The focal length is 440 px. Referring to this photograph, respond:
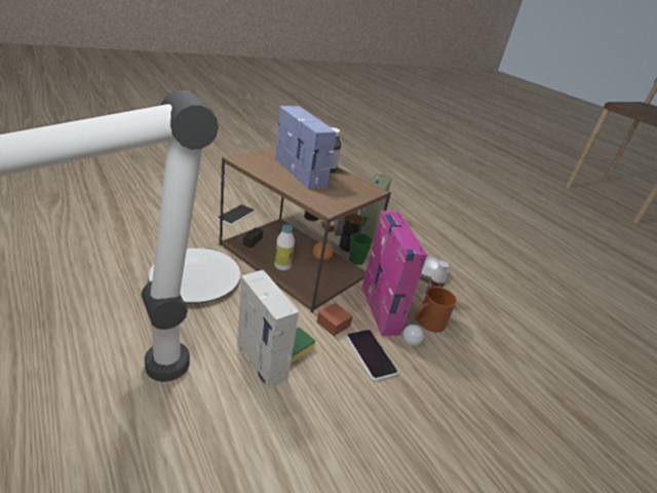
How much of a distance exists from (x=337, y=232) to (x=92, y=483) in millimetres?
1034

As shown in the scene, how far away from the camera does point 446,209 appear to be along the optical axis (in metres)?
1.922

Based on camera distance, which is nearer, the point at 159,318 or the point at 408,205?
the point at 159,318

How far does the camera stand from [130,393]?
918 mm

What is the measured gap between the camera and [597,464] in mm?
956

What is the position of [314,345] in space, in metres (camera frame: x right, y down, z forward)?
(-0.035, 0.249, 1.100)

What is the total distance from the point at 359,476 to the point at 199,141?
68.5 cm

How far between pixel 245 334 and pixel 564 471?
0.749 meters

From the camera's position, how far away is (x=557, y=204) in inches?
85.40

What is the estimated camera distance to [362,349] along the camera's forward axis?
1120mm

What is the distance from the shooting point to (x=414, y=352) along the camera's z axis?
115.2 cm

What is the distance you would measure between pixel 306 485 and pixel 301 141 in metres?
0.802

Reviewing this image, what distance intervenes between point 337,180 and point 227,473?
784mm

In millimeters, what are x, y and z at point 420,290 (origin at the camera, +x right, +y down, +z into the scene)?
(292, 138, 1389)

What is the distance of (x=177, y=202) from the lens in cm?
75.6

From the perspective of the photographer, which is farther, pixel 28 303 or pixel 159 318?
pixel 28 303

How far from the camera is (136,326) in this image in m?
1.076

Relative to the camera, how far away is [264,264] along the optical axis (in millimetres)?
1345

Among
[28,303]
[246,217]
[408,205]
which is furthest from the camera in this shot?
[408,205]

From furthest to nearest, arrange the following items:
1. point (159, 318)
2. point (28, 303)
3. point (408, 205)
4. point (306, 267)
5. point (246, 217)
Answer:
1. point (408, 205)
2. point (246, 217)
3. point (306, 267)
4. point (28, 303)
5. point (159, 318)

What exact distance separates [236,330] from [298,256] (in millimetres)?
372

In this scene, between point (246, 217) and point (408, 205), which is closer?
point (246, 217)

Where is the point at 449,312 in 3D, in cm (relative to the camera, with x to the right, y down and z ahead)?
(33.0, 18.1, 119.8)
